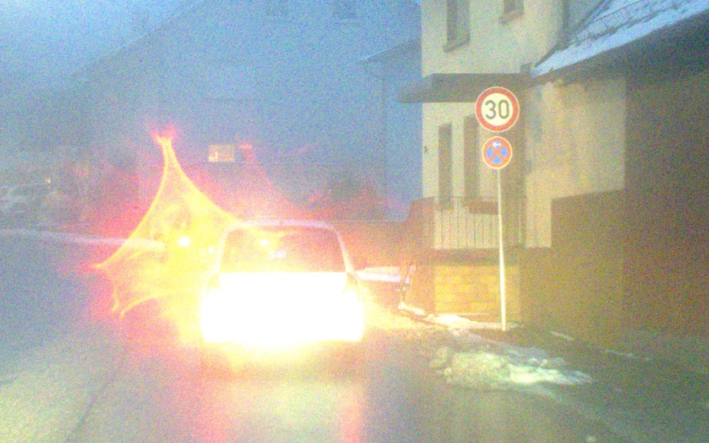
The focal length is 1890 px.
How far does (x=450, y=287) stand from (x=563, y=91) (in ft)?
10.1

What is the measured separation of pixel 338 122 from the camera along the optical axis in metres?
66.4

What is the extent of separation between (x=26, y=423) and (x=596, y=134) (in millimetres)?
11726

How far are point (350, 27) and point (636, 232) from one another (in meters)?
45.3

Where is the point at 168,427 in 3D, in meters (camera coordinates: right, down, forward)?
(-1.33, 1.47, 13.52)

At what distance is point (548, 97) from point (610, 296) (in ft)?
10.3

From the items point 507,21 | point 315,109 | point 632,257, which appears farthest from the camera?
point 315,109

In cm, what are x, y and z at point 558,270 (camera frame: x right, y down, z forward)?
(266, 63, 2460)

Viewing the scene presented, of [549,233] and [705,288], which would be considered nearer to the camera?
[705,288]

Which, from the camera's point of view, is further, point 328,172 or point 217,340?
point 328,172

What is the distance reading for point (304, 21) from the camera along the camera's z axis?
66.1 meters

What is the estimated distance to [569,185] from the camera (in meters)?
24.6

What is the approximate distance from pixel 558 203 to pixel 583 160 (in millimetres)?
1172

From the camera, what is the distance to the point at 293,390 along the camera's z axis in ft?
56.0

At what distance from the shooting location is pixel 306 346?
56.2ft

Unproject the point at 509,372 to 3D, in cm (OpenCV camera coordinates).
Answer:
(134, 130, 1633)

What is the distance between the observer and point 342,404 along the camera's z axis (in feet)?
56.4

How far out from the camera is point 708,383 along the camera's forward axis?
17723 mm

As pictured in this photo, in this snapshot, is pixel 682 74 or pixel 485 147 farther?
pixel 485 147

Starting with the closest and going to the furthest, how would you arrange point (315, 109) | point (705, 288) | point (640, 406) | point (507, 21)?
1. point (640, 406)
2. point (705, 288)
3. point (507, 21)
4. point (315, 109)

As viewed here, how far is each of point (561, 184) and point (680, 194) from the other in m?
4.70

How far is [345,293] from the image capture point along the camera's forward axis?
17233 mm

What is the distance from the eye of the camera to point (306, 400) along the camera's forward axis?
56.2 ft
